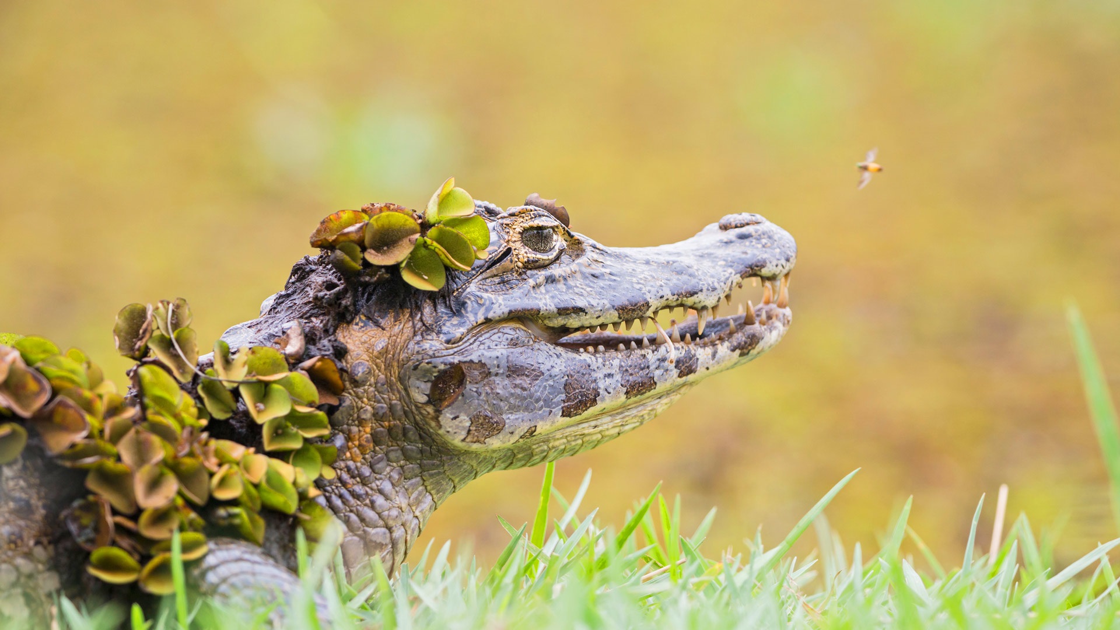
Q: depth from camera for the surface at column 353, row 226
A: The depth is 57.7 cm.
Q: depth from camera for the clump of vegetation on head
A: The depth is 58.5 cm.
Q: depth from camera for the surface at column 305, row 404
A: The depth is 56.2 cm.
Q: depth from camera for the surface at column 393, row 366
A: The depth is 59.5 cm.
